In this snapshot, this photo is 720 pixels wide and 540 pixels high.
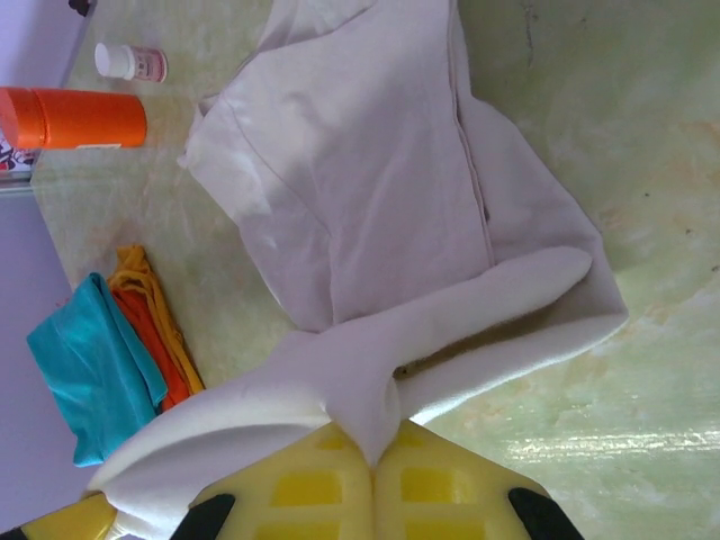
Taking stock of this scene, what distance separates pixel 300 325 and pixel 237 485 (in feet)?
0.915

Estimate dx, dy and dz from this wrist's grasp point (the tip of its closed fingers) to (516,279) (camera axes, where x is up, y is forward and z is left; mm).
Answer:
(33, 98, -65)

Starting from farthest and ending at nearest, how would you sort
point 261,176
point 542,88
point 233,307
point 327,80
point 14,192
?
point 14,192 → point 233,307 → point 261,176 → point 327,80 → point 542,88

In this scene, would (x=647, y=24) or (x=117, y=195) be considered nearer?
(x=647, y=24)

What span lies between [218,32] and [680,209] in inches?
13.19

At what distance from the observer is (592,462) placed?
236mm

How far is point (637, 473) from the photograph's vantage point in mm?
222

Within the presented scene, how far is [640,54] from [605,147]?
0.039m

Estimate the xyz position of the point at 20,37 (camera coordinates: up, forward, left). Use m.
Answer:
(0.264, 0.493, 0.388)

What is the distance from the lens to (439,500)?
7.2cm

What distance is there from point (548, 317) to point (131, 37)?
0.454m

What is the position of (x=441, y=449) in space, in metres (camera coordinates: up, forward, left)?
(-0.031, 0.076, -0.014)

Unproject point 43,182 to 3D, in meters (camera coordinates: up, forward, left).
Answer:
(0.134, 0.662, 0.489)

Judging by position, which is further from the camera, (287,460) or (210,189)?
(210,189)

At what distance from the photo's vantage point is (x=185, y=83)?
1.259ft

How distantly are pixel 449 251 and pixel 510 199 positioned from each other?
43mm

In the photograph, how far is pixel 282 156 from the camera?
31.2cm

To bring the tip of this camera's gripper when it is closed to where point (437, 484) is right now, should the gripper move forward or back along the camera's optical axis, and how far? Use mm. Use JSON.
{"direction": "back", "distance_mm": 21}

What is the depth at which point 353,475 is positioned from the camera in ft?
0.224

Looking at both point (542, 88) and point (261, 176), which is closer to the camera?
point (542, 88)

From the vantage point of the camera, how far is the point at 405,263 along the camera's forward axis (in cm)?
26.5

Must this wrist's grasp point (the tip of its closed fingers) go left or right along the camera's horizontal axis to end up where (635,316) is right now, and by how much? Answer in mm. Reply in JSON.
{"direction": "right", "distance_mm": 128}

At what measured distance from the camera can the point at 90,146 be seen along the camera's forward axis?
41.3cm

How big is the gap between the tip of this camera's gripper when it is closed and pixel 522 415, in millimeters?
192

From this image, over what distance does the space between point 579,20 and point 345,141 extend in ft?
0.458

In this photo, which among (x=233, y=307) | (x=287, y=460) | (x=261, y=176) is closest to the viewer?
(x=287, y=460)

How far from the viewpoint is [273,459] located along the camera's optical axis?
7.4cm
